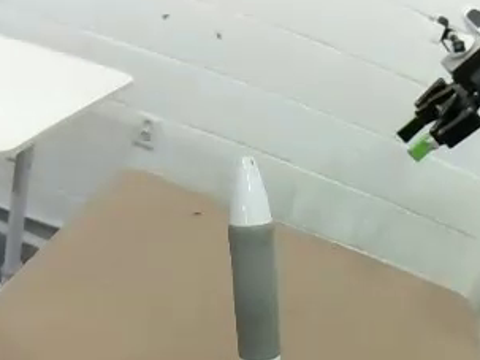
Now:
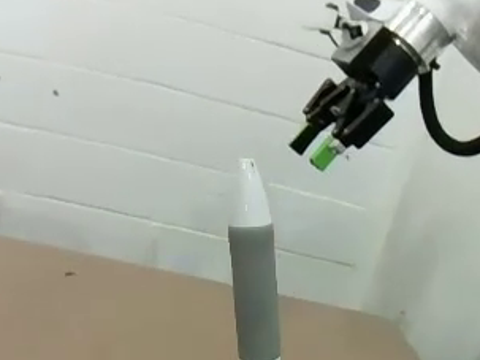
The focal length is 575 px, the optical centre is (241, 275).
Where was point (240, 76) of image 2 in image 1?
[391, 44]
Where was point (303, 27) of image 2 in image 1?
[456, 6]
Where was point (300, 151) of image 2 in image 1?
[405, 139]
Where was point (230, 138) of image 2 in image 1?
[376, 100]
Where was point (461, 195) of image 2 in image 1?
out of view
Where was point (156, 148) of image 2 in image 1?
[305, 99]
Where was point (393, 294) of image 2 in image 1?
out of view
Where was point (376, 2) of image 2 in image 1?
out of view
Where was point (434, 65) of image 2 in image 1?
out of view
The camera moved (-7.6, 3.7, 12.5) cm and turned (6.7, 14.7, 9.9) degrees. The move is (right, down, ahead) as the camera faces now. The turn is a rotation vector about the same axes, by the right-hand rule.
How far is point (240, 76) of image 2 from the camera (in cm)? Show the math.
Match in image 1: (391, 44)
Lens distortion: too large to triangulate
Depth by eye ≈ 153.3 cm
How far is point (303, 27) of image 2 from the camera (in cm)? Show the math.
Match in image 1: (456, 6)
Lens distortion: too large to triangulate
Depth by eye ≈ 149.1 cm
